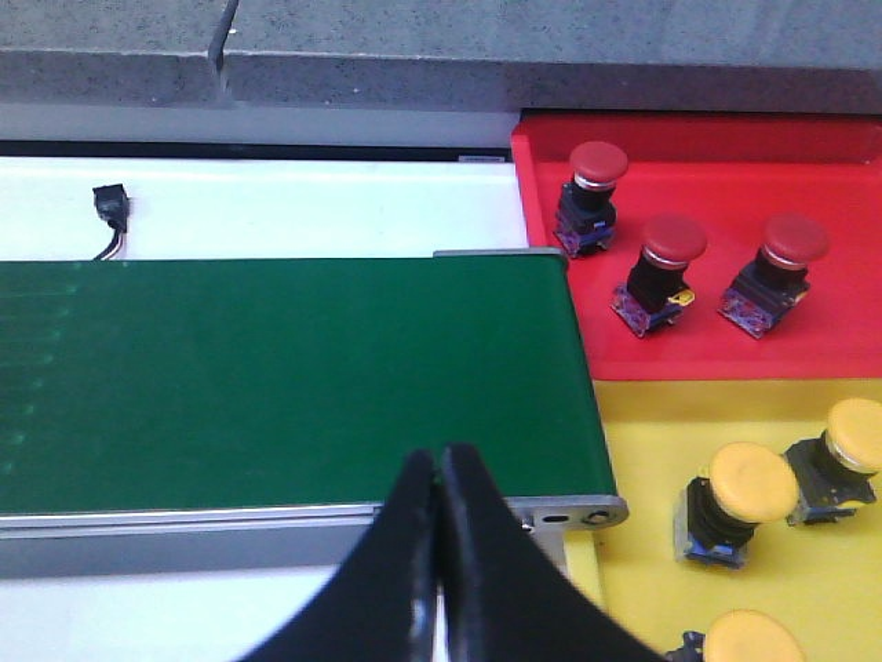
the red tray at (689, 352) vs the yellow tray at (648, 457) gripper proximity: yellow tray
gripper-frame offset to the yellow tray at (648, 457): 11.6 cm to the right, 14.2 cm down and 23.9 cm forward
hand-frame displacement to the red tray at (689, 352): 15.7 cm to the right, 10.5 cm down and 30.4 cm forward
